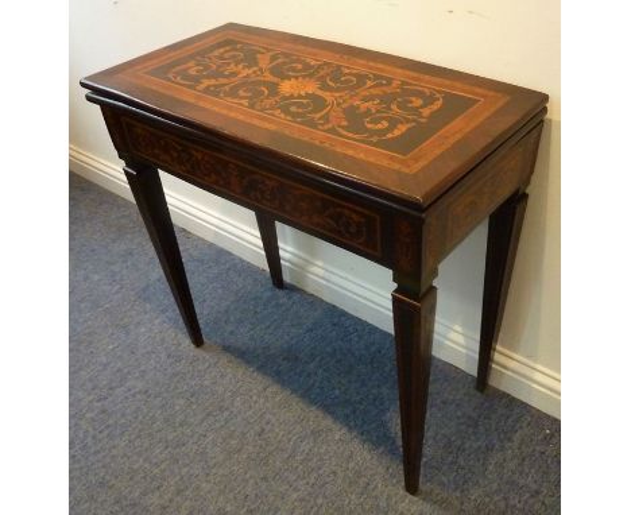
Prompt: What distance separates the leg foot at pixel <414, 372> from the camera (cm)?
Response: ~210.5 cm

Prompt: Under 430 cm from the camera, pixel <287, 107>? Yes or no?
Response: yes

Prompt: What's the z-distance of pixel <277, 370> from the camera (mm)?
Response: ~2867 mm

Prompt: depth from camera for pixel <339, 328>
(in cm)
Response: ~301.3 cm

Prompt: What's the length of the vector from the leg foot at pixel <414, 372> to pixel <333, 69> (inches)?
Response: ~30.9 in

